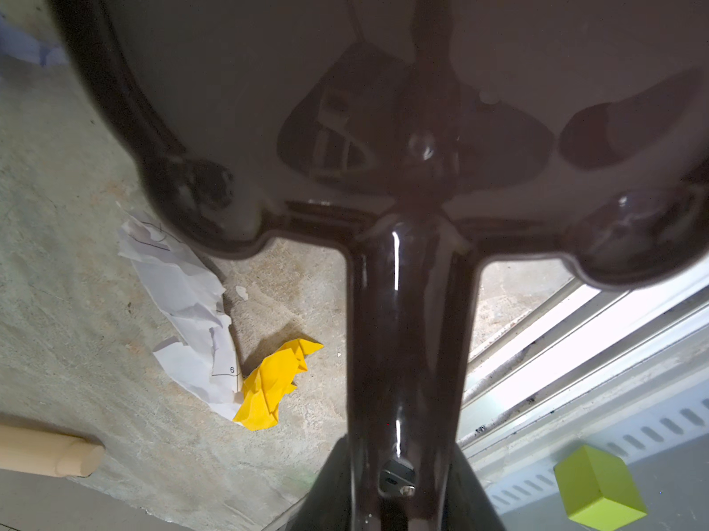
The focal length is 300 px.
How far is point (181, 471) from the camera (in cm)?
30.8
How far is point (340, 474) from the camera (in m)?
0.06
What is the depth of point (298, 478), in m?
0.28
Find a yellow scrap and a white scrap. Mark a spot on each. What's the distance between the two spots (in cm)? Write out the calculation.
Yellow scrap: pixel (274, 382), depth ~ 17.4 cm
White scrap: pixel (187, 312), depth ~ 16.0 cm
Difference in the image plane ~ 5.8 cm
Depth difference = 17.4 - 16.0 = 1.4 cm
Distance = sqrt(difference in the image plane**2 + depth difference**2) = sqrt(5.8**2 + 1.4**2) = 6.0 cm
